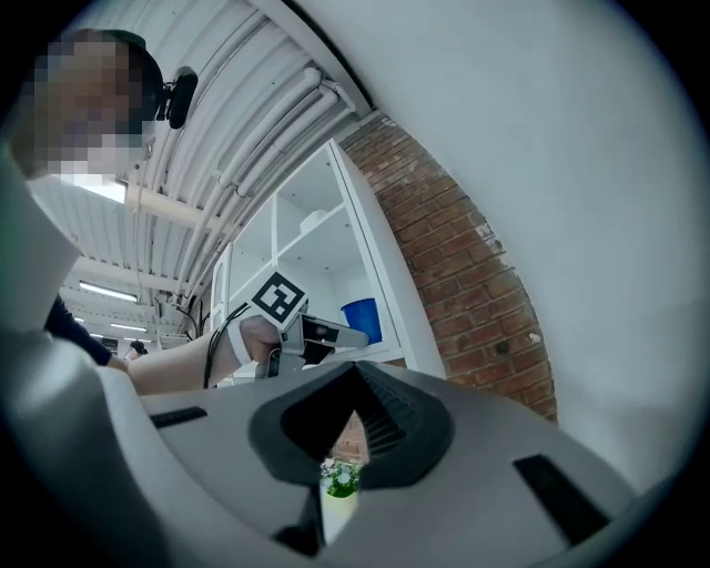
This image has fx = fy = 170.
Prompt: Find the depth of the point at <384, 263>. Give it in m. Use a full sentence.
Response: In this image, the depth of the point at <384, 263> is roughly 0.288m.

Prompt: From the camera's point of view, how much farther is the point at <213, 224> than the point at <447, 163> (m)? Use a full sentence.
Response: The depth gap between the point at <447, 163> and the farther point at <213, 224> is 0.972m.

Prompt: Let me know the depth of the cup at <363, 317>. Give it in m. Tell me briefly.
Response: The cup at <363, 317> lies at roughly 0.287m from the camera.

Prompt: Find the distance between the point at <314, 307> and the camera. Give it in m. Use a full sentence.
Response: The estimated depth of the point at <314, 307> from the camera is 0.511m.

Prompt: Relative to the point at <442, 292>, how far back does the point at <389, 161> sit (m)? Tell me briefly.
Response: Depth-wise, the point at <389, 161> exceeds the point at <442, 292> by 0.216m.

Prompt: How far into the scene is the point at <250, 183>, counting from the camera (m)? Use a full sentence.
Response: In this image, the depth of the point at <250, 183> is roughly 1.037m.

